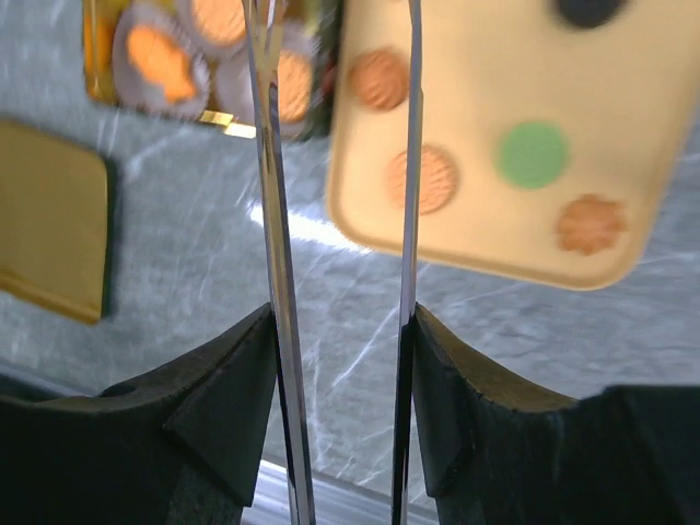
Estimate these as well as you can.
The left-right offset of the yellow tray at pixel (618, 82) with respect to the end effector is 0.17 metres right.
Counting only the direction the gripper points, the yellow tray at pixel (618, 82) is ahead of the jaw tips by 0.18 metres.
